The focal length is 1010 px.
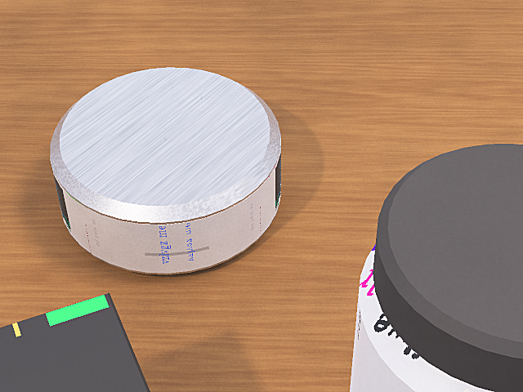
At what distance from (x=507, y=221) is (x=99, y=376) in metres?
0.118

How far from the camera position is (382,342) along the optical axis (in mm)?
197

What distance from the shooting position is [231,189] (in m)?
0.349

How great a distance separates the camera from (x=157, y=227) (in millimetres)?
344

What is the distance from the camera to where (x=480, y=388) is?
0.182 m

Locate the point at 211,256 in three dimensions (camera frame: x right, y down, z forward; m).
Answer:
(-0.018, 0.021, 0.360)

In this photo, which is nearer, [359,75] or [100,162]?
[100,162]

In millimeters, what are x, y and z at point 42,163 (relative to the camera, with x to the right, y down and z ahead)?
(-89, -13, 410)

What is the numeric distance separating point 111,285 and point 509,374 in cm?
21.0

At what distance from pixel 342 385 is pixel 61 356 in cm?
10.6

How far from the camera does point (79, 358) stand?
264 mm

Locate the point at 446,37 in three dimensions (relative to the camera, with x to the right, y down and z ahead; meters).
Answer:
(0.086, -0.073, 0.468)

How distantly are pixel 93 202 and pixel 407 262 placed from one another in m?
0.182

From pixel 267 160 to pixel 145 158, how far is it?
0.142ft

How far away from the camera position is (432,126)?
0.424m

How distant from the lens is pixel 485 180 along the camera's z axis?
202 millimetres

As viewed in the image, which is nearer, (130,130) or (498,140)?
(130,130)

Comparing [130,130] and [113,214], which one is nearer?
[113,214]

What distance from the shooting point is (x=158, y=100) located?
38.2 cm

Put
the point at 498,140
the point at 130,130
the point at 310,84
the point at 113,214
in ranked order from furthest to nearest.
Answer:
the point at 310,84
the point at 498,140
the point at 130,130
the point at 113,214

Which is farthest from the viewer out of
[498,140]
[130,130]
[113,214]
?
[498,140]

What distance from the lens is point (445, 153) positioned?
208 mm

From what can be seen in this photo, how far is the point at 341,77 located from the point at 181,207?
0.441ft
